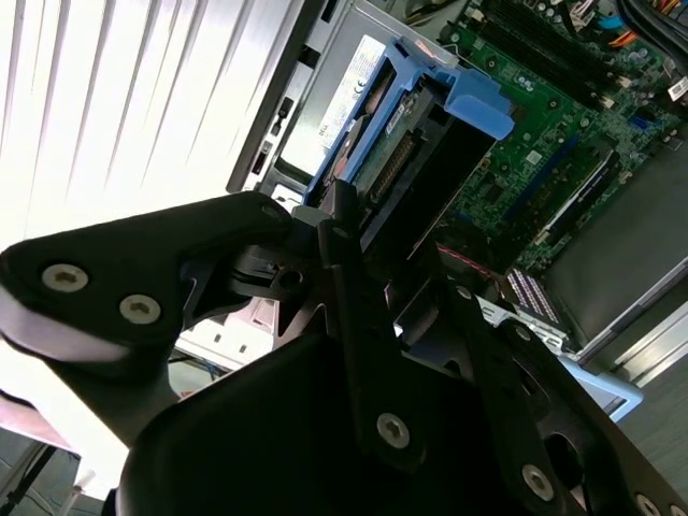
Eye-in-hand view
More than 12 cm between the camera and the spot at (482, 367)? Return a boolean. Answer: false
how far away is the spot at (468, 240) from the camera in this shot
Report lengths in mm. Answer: 391 mm
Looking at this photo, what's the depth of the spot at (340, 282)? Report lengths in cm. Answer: 9.3 cm
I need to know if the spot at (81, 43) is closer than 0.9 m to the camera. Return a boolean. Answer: true
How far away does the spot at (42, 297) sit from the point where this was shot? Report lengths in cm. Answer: 6.4 cm
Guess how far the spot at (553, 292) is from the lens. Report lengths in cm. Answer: 47.4 cm
